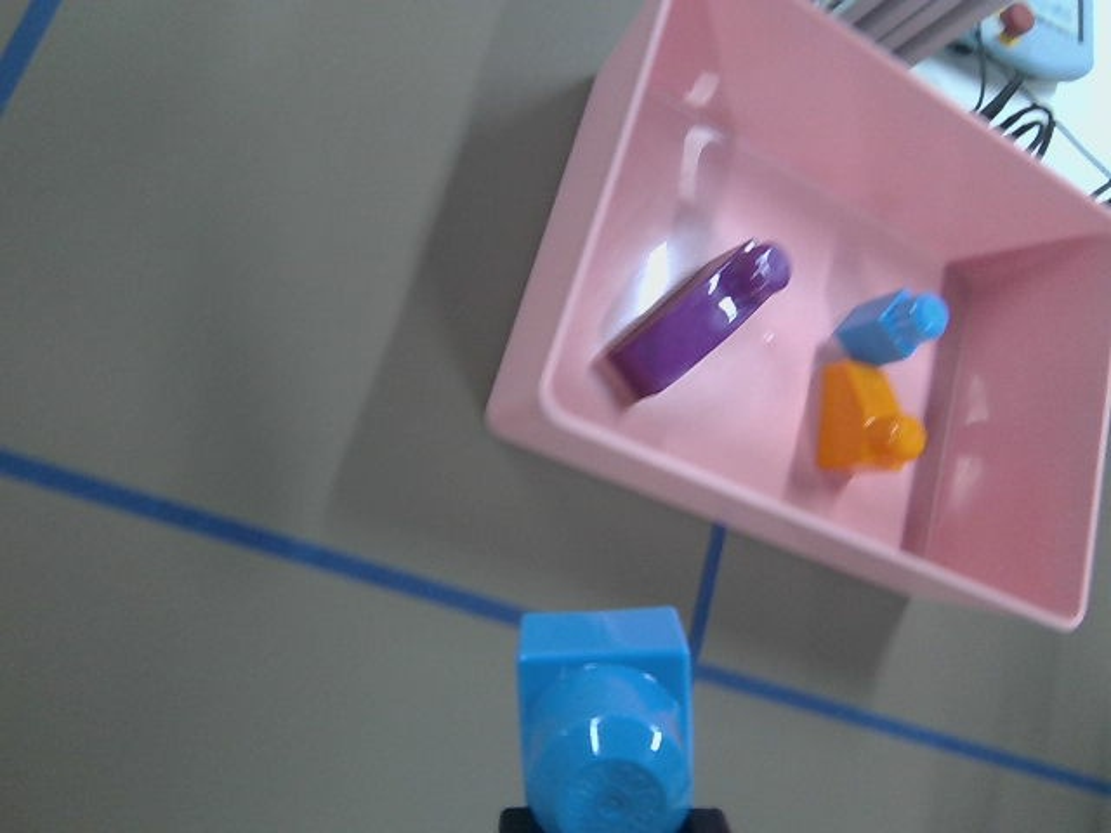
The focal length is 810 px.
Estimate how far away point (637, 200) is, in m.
0.473
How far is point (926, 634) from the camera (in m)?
0.510
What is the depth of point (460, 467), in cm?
41.0
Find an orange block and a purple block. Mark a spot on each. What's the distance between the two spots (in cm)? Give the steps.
Orange block: pixel (865, 432), depth ≈ 46.4 cm
Purple block: pixel (696, 316), depth ≈ 42.2 cm
Gap in the image plane ≈ 12.1 cm
Depth gap = 46.4 - 42.2 = 4.2 cm
Straight-line distance = sqrt(gap in the image plane^2 + depth gap^2) = sqrt(12.1^2 + 4.2^2) = 12.8 cm
